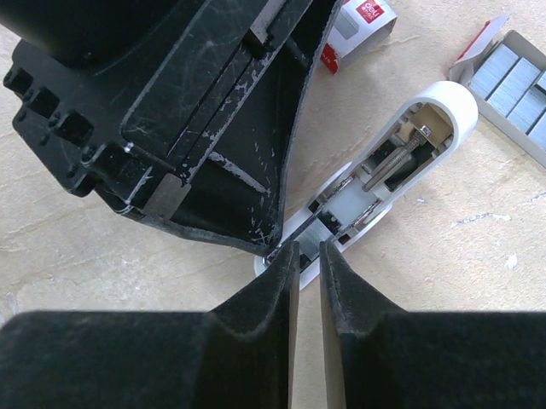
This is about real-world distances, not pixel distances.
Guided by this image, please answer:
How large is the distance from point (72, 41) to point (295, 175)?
115mm

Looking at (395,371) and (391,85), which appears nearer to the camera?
(395,371)

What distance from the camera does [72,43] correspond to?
7.8cm

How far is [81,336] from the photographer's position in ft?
0.115

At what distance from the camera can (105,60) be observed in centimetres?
7.8

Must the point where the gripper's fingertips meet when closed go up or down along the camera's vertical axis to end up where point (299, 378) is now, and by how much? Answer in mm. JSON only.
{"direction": "down", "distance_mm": 61}

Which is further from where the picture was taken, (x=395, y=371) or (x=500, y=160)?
(x=500, y=160)

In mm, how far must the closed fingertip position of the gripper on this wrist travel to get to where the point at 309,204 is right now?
25

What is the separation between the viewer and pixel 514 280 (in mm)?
166

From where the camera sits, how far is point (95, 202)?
183 mm

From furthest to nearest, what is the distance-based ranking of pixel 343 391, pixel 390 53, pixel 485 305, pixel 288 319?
pixel 390 53 > pixel 485 305 > pixel 288 319 > pixel 343 391

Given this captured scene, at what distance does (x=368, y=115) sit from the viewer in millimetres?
182

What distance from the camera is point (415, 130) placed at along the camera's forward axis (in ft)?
0.389

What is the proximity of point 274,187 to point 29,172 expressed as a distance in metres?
0.124

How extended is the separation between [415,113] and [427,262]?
0.083 metres

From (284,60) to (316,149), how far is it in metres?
0.074

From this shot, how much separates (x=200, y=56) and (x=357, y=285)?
0.065m

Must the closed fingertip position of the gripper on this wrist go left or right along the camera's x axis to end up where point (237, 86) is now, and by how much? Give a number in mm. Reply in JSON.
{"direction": "left", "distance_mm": 23}

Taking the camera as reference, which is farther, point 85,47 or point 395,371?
point 85,47

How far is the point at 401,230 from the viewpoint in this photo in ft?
0.566

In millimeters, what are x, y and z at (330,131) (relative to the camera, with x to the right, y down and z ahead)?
(29, -36, 181)

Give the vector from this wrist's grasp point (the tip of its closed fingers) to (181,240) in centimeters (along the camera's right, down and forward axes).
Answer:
(-5.7, -0.1, 2.9)

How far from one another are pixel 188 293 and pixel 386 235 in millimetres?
96

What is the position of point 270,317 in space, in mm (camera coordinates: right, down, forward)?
(0, 22, 73)

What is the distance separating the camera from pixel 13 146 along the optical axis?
189 millimetres

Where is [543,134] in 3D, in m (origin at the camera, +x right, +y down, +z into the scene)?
(0.134, -0.035, 0.169)

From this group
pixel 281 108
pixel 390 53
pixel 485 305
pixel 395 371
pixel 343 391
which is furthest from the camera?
pixel 390 53
